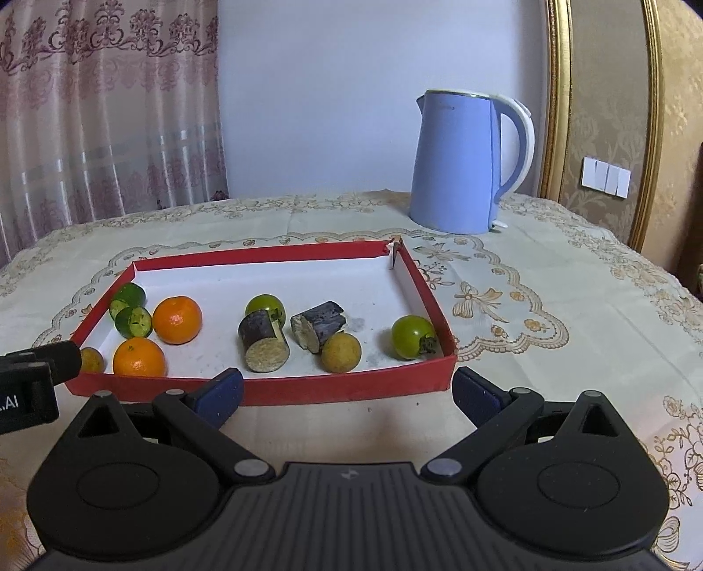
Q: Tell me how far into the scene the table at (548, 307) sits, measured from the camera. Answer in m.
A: 0.314
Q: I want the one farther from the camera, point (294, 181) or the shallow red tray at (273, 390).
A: point (294, 181)
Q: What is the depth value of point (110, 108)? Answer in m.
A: 0.699
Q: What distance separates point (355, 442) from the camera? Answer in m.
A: 0.188
